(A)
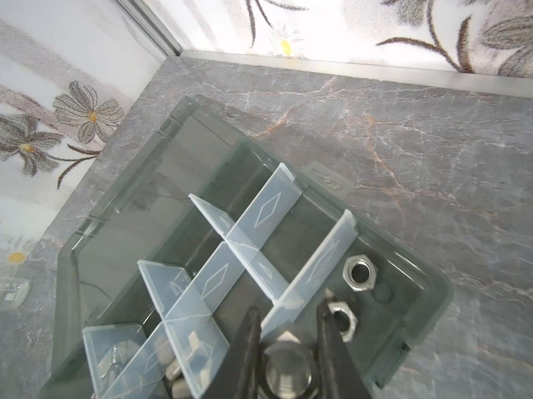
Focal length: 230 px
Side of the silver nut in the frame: right.
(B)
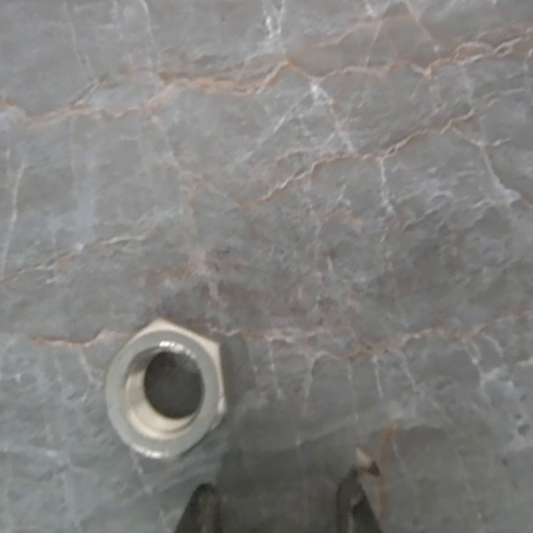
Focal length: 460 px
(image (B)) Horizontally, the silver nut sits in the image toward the left.
